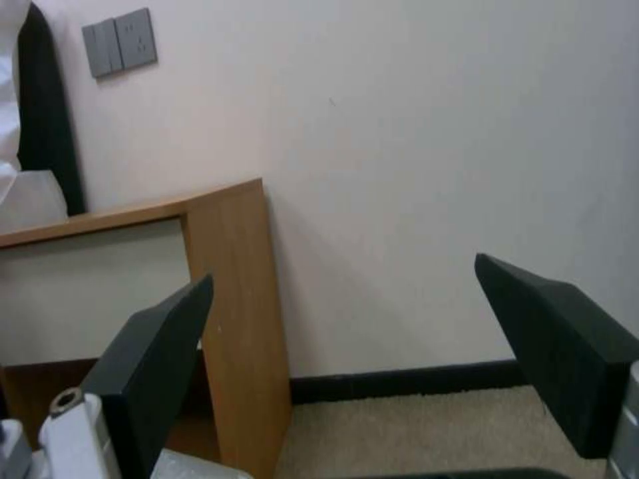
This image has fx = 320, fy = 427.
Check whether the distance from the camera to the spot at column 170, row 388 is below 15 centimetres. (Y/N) Y
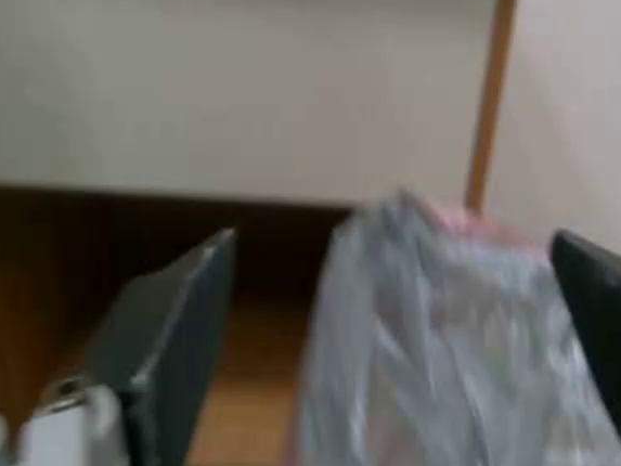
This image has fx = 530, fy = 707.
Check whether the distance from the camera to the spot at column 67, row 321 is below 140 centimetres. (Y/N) Y
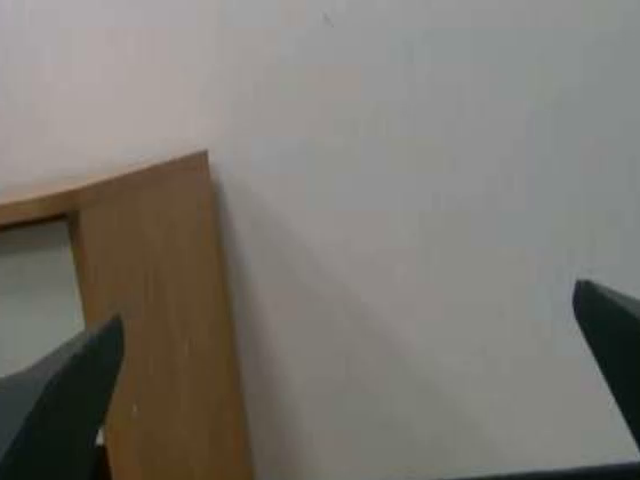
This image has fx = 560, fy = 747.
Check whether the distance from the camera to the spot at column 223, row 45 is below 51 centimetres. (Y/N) N
